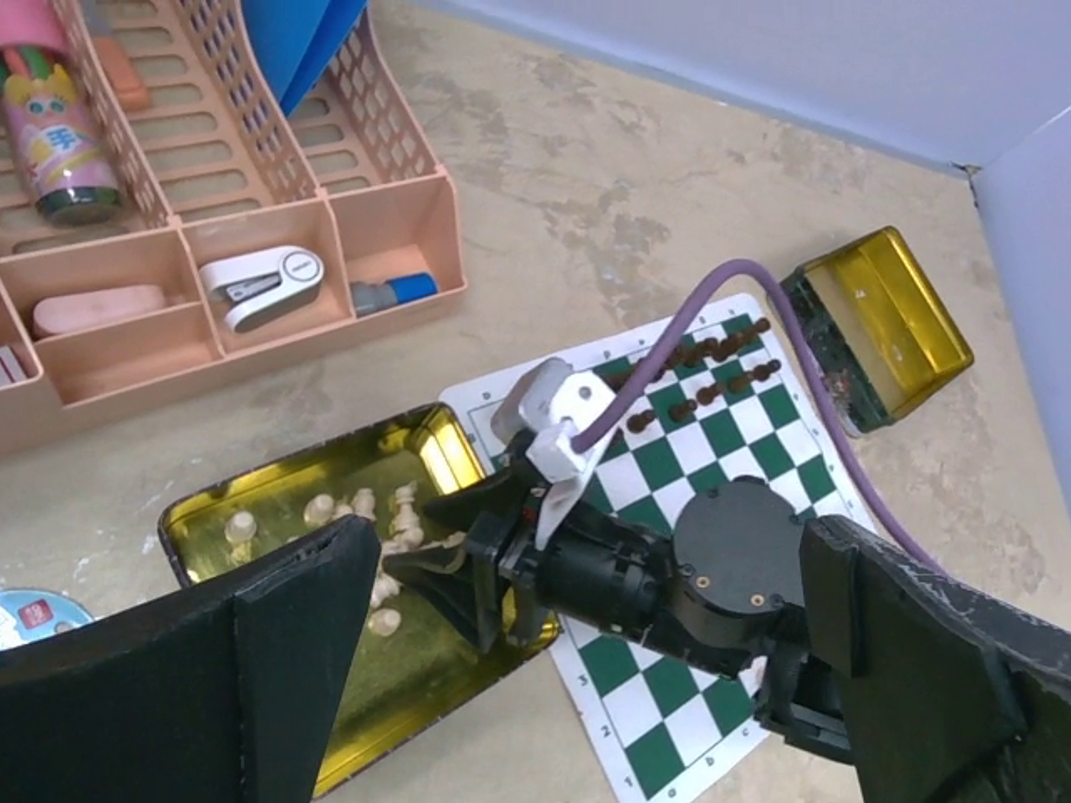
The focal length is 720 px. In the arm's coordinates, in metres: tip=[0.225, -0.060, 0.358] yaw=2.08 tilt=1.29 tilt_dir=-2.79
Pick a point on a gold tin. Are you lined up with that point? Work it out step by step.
Gold tin: pixel (419, 670)
Going straight down, the gripper lands at: (349, 656)
Gap right in the picture ≈ 0.041 m
Gap up in the picture ≈ -0.006 m
Picture right, in the arm's axes = (cos(yaw), sin(yaw)) = (cos(2.08), sin(2.08)) = (-0.487, 0.873)
Picture up, in the arm's axes = (-sin(yaw), cos(yaw)) = (-0.873, -0.487)
Move = gap right × picture right + gap up × picture up = 0.041 × (-0.487, 0.873) + (-0.006) × (-0.873, -0.487) = (-0.015, 0.039) m
Target = tip + move = (0.225, -0.060) + (-0.015, 0.039) = (0.210, -0.021) m
Length of the move = √((-0.015)² + 0.039²) = 0.042 m
Lined up (within 0.02 m)? 0.042 ≥ 0.02, so no
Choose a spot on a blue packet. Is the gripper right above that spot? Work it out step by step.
Blue packet: pixel (0, 619)
Going straight down, the gripper lands at: (349, 656)
Gap right in the picture ≈ -0.169 m
Gap up in the picture ≈ 0.011 m
Picture right, in the arm's axes = (cos(yaw), sin(yaw)) = (cos(2.08), sin(2.08)) = (-0.487, 0.873)
Picture up, in the arm's axes = (-sin(yaw), cos(yaw)) = (-0.873, -0.487)
Move = gap right × picture right + gap up × picture up = -0.169 × (-0.487, 0.873) + 0.011 × (-0.873, -0.487) = (0.073, -0.153) m
Target = tip + move = (0.225, -0.060) + (0.073, -0.153) = (0.298, -0.213) m
Length of the move = √(0.073² + (-0.153)²) = 0.170 m
Lined up (within 0.02 m)? 0.170 ≥ 0.02, so no
